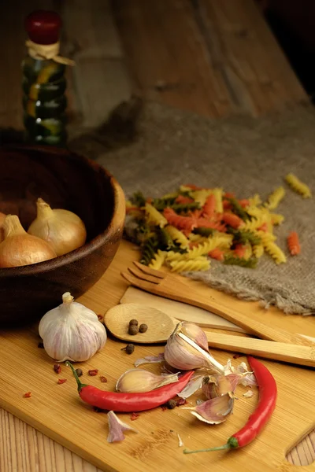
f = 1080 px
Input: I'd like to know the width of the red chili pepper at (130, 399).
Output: 1.3 cm
